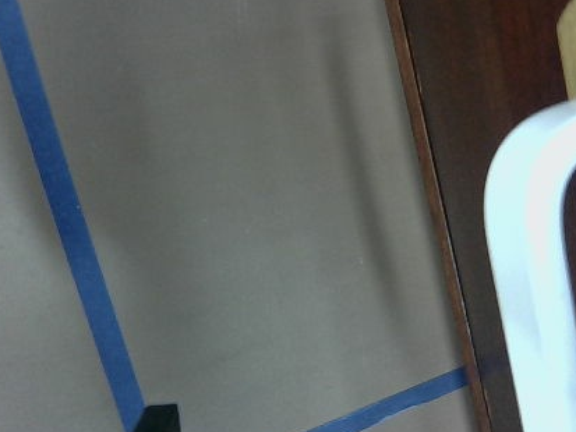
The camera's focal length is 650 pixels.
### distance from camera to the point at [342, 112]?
about 26.8 centimetres

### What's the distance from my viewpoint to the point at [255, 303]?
about 26.9 centimetres

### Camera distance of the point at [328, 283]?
about 27.7 centimetres

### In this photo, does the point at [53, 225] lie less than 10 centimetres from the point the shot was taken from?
no

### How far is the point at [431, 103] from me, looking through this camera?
about 25.2 centimetres

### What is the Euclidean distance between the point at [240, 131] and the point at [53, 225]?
about 7.8 centimetres

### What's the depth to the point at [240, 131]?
about 25.7 centimetres

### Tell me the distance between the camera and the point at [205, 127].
about 25.3 centimetres

